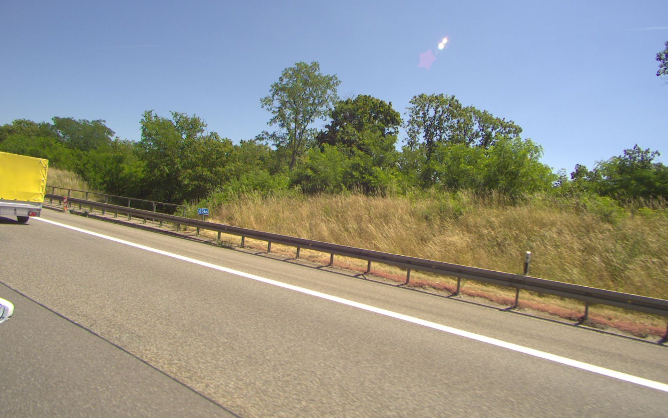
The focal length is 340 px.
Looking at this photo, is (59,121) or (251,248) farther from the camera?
(59,121)

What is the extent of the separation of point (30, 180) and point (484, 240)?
14.9m

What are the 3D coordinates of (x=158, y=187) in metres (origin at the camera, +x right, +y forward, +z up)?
(-18.05, 35.08, 3.00)

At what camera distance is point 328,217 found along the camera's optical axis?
593 inches

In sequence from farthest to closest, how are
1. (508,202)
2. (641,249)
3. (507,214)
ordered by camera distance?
1. (508,202)
2. (507,214)
3. (641,249)

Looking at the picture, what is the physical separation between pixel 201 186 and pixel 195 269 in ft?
98.6

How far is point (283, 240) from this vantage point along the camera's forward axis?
11.7 meters

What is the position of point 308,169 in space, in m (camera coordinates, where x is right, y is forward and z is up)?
(-1.48, 18.88, 2.58)

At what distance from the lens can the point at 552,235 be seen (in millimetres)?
10888

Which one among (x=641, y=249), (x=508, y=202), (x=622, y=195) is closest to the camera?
(x=641, y=249)

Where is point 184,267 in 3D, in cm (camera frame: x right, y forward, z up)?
(-348, 790, -109)

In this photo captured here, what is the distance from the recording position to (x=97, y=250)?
29.0 feet

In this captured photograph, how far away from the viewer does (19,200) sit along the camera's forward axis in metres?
10.5

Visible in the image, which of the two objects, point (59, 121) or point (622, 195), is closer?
point (622, 195)

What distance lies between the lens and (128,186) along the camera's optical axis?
34162 millimetres

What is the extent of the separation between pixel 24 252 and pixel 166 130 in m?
30.5

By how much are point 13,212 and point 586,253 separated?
57.1 feet

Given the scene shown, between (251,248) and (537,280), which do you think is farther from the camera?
(251,248)

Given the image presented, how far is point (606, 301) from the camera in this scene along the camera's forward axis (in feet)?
23.5

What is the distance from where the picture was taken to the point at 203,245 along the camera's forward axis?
13016 mm

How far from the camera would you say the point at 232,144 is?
41800 mm

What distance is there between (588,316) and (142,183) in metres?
37.8

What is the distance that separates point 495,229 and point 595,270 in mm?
3151
